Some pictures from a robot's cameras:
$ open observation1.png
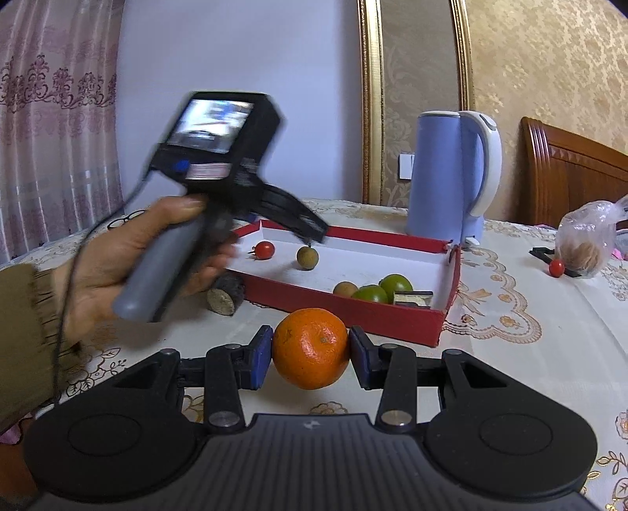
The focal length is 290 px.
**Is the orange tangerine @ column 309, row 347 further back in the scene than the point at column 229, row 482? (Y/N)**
Y

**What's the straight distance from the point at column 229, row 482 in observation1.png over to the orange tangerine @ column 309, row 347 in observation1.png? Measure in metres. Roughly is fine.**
0.08 m

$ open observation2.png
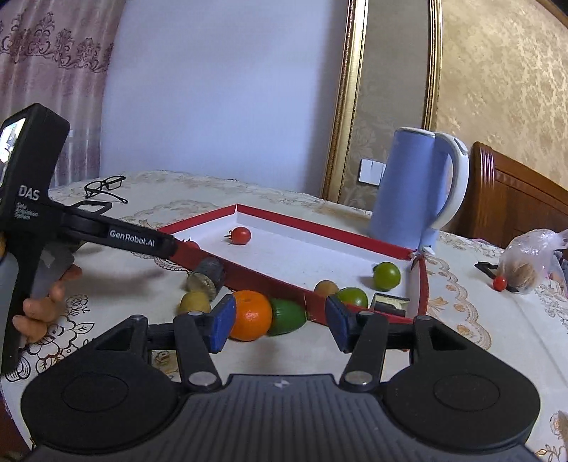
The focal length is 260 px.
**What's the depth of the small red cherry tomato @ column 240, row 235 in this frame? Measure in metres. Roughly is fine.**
0.37 m

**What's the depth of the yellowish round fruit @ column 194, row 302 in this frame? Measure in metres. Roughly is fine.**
0.20 m

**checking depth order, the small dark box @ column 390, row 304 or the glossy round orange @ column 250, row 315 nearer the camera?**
the glossy round orange

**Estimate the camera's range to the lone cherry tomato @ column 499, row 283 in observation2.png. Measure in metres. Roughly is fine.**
0.33 m

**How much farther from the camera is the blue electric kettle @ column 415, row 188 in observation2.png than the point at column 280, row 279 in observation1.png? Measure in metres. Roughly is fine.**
0.07 m

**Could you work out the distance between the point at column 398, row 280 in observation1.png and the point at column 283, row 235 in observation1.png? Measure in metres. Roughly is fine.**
0.25 m

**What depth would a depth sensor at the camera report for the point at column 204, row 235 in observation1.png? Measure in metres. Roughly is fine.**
0.19 m

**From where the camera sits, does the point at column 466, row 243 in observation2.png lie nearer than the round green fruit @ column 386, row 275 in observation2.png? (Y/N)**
N

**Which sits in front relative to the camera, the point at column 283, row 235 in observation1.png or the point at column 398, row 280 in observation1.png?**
the point at column 398, row 280 in observation1.png

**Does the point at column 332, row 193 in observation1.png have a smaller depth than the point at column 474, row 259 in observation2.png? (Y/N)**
N

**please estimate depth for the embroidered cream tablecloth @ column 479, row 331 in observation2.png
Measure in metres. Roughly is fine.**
0.23 m

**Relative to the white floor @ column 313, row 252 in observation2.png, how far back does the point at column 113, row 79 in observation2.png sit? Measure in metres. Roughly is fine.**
0.65 m

